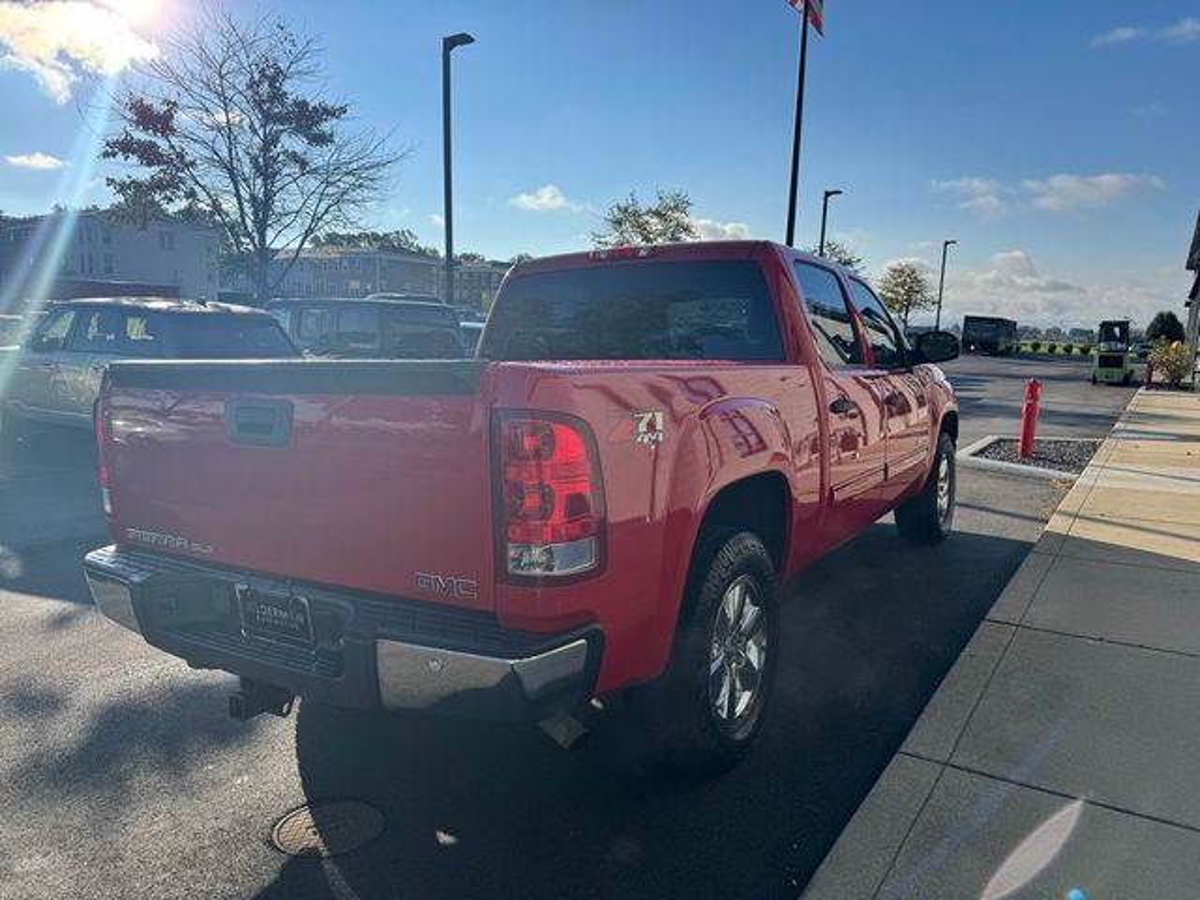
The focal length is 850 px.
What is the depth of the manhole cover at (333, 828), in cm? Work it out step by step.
Endpoints: (269, 828), (383, 828)
Real size ≈ 37.8 cm
Apparent size = 383 - 269 = 114 px
Depth = focal length · real size / apparent size = 850 · 37.8 / 114 = 281.8 cm
